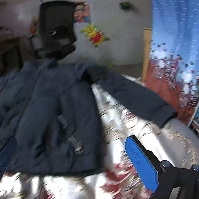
the surface at column 52, row 3 distance from viewpoint (millimetres) = 835
the surface at column 124, row 158 ↔ the surface at column 34, row 106 distance (millimetres) = 307
Euclidean distance the surface at column 127, row 142 to the surface at column 171, row 120 (millimetres) = 248
